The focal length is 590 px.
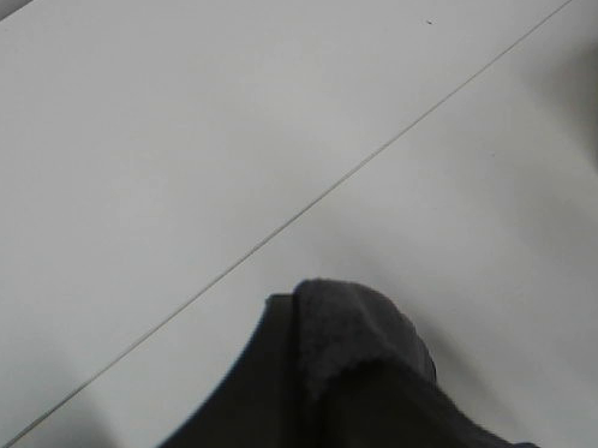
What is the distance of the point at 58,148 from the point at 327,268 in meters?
0.380

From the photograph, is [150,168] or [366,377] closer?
[366,377]

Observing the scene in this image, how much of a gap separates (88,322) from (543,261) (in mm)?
445

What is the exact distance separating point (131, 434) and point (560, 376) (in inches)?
14.72

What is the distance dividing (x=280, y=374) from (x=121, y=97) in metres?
0.717

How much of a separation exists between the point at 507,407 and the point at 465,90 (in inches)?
12.89

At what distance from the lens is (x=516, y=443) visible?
0.479m

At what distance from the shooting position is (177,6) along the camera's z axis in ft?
2.623

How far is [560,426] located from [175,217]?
41.2 cm

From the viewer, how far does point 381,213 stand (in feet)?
1.958

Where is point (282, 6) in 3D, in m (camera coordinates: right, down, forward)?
(-0.021, -0.284, 0.757)

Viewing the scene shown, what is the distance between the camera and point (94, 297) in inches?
24.60

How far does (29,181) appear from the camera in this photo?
714 millimetres

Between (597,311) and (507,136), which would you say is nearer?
(597,311)

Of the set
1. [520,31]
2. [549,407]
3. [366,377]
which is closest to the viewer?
[366,377]

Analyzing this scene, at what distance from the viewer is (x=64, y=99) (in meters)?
0.766

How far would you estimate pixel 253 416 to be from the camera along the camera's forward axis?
7.7 cm

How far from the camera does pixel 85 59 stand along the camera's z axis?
79.2 cm

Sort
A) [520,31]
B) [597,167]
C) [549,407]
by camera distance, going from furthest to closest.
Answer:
[520,31]
[597,167]
[549,407]

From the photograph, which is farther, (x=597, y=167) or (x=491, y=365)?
(x=597, y=167)

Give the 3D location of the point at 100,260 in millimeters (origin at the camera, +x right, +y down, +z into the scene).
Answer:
(-213, 38, 643)

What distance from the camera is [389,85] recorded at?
665 millimetres

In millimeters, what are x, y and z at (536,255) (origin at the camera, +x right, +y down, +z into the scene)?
(216, 28, 545)
